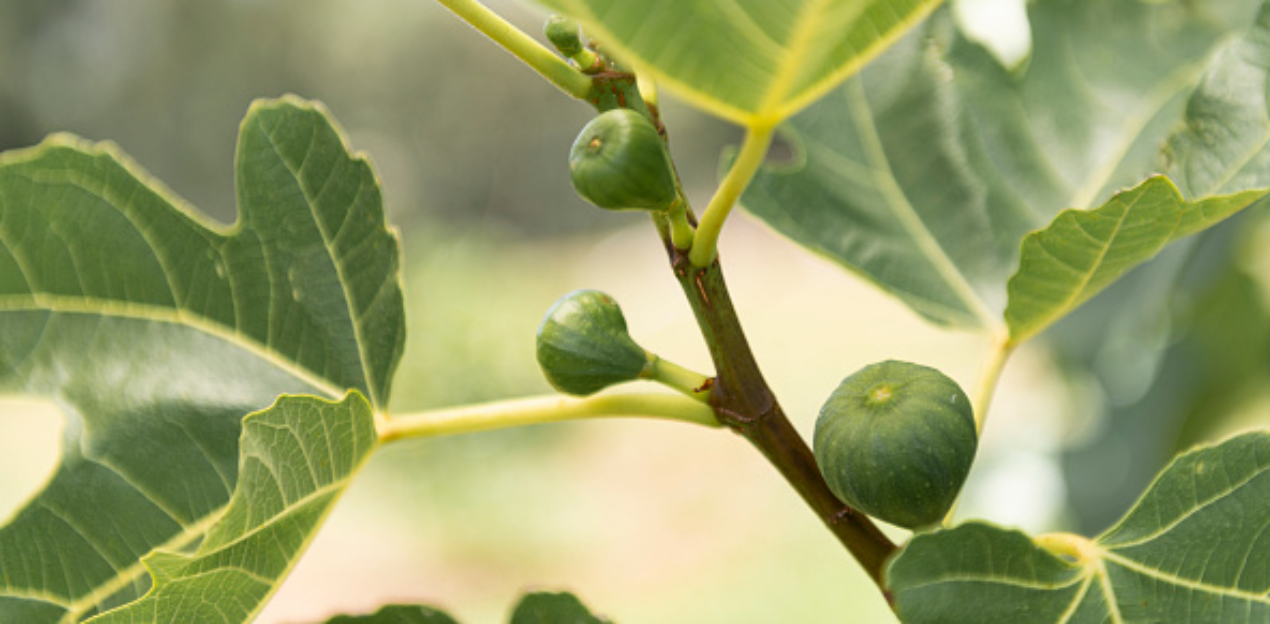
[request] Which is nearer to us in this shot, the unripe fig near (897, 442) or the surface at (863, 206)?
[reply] I'd say the unripe fig near (897, 442).
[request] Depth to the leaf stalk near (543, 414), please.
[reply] Somewhere near 37.4 cm.
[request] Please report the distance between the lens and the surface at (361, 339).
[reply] Maybe 39.9 cm.
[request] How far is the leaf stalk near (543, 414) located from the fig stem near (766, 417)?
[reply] ~5.1 cm
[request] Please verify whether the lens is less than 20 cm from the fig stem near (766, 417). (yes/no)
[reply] no
